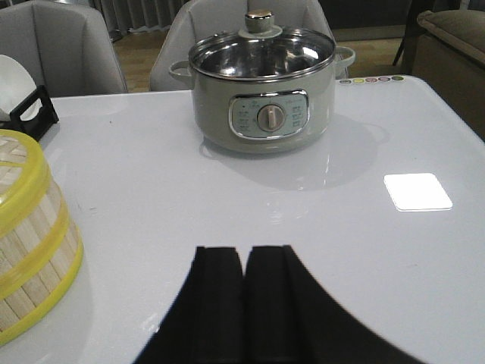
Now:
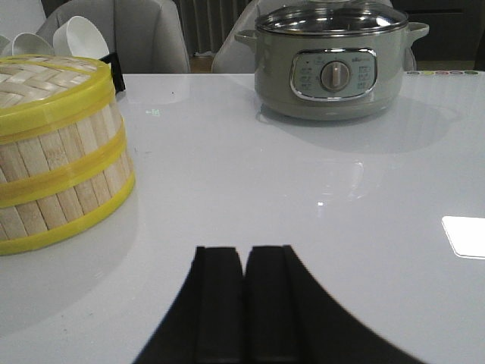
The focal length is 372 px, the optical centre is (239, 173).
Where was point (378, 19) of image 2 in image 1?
[309, 51]
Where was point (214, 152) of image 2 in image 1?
[162, 202]
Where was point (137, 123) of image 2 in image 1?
[77, 169]
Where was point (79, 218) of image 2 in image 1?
[31, 311]
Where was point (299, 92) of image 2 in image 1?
[239, 133]
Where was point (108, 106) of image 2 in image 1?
[45, 195]
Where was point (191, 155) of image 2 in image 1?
[138, 207]
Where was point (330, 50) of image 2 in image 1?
[264, 94]
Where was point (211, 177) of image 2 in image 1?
[160, 235]
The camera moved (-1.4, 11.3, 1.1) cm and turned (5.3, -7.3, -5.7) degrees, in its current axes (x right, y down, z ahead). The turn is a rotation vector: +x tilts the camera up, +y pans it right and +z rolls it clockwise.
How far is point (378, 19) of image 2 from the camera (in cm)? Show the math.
In image 1: (309, 51)
Lens distortion: small
Corrected for the turn = (309, 51) rotated by (-5.3, 7.3, 5.7) degrees = (367, 94)
Shift in y = 94 - 19 = 75 px
Pixels from centre = 94 - 173 = -79 px
Depth = (focal length * move down - pixels from centre * move ahead) / shift = (372 * 11.3 - (-79) * 1.1) / 75 = (4203.6 - (-86.9)) / 75 = 4290.5 / 75 = 57.2 cm
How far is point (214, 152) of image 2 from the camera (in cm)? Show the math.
In image 1: (162, 202)
Lens distortion: small
Corrected for the turn = (162, 202) rotated by (-5.3, 7.3, 5.7) degrees = (206, 231)
Shift in y = 231 - 152 = 79 px
Pixels from centre = 231 - 173 = 58 px
Depth = (focal length * move down - pixels from centre * move ahead) / shift = (372 * 11.3 - 58 * 1.1) / 79 = (4203.6 - 63.8) / 79 = 4139.8 / 79 = 52.4 cm
